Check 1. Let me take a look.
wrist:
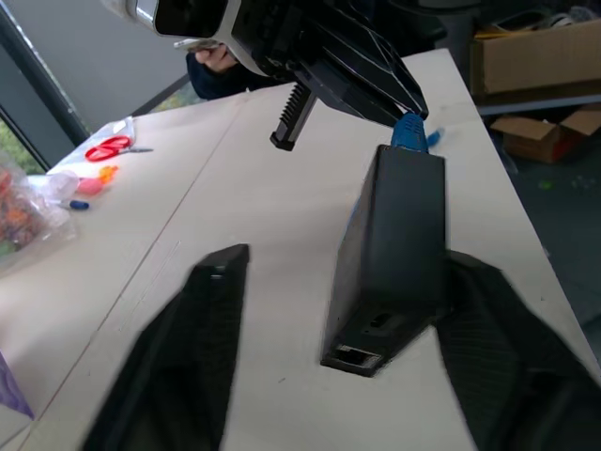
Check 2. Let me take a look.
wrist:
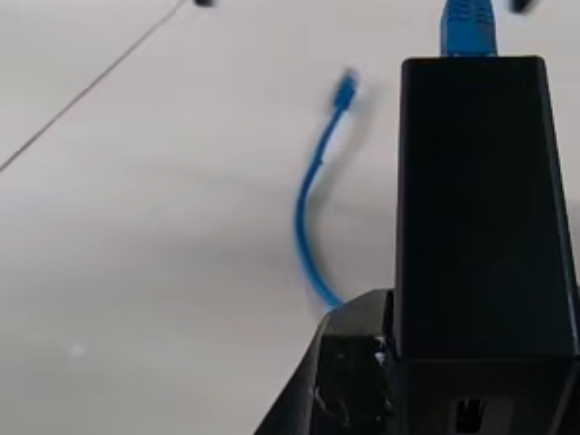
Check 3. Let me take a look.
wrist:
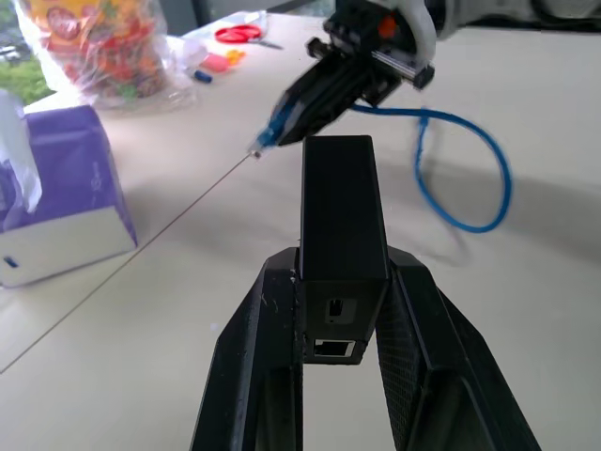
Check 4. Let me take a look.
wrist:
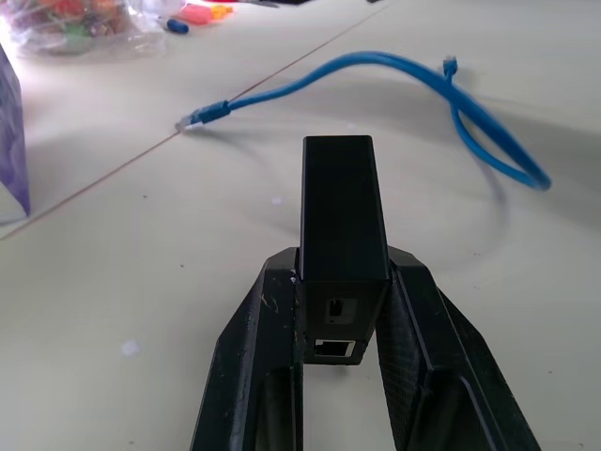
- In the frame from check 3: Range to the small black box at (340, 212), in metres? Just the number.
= 0.083
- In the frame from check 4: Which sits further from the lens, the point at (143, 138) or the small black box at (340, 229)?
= point at (143, 138)
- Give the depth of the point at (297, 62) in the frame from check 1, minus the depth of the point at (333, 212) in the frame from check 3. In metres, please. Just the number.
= 0.078
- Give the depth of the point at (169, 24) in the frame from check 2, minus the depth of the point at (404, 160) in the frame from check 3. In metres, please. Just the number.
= 0.188
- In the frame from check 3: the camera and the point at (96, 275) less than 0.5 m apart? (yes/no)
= Yes.
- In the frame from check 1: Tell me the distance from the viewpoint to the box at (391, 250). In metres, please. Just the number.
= 0.081
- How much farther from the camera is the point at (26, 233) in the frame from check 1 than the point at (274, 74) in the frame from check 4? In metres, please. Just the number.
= 0.133
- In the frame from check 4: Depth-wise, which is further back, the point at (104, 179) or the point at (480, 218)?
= point at (104, 179)
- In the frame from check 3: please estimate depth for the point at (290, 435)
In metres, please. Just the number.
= 0.062
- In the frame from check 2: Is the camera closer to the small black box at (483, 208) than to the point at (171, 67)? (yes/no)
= Yes.
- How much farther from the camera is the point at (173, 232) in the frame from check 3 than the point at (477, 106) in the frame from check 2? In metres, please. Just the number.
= 0.207
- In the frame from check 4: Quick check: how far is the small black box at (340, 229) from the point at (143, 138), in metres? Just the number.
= 0.209
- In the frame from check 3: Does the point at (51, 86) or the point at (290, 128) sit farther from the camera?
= point at (51, 86)
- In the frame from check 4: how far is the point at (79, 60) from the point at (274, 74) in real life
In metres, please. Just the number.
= 0.216
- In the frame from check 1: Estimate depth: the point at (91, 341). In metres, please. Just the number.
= 0.320
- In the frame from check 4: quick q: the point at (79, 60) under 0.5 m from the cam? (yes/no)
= Yes.
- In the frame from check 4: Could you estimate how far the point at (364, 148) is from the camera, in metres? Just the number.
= 0.097
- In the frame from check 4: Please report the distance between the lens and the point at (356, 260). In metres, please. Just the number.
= 0.076
